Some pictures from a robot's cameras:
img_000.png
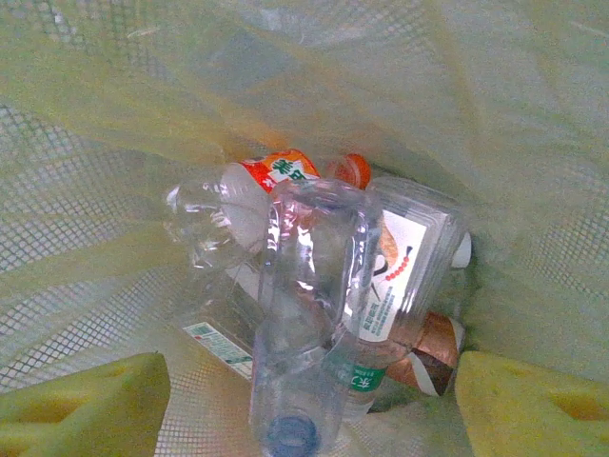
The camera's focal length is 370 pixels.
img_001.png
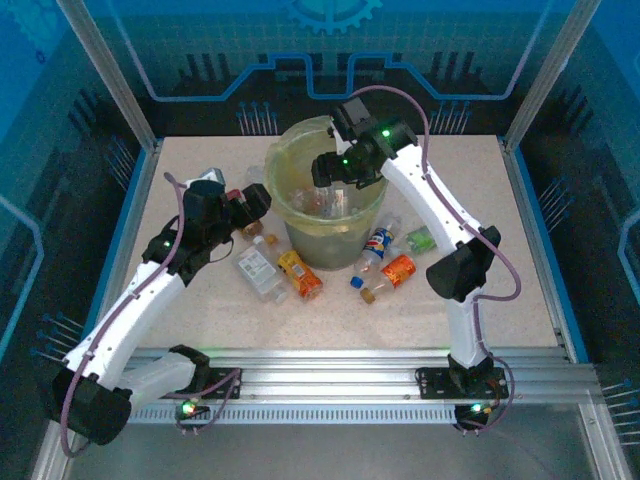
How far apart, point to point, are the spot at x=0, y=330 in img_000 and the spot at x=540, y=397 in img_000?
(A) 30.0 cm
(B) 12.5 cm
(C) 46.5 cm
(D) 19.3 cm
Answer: D
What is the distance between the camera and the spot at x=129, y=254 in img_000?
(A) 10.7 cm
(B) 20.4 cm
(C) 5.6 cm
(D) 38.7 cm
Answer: B
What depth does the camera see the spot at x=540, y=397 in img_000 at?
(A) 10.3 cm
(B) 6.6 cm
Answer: B
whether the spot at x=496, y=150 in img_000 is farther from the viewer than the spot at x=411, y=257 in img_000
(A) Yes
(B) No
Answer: B
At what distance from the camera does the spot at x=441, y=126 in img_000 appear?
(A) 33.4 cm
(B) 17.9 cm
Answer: B
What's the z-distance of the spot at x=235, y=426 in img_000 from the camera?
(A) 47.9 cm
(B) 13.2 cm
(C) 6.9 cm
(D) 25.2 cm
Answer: D
